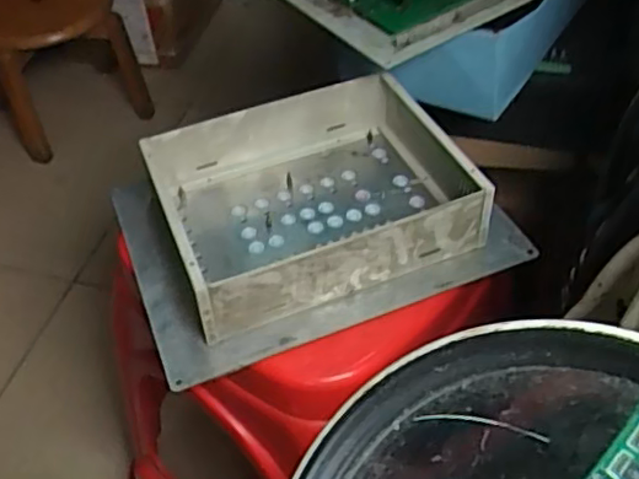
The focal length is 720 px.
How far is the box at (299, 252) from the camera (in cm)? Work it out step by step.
Edge pixels: (143, 309), (490, 181)
Physical size ≈ 30.6 cm
Size in pixels = √((490 − 143)² + (309 − 181)²) = 370 px
Depth = focal length × physical size / size in pixels = 720 × 30.6 / 370 = 59.5 cm
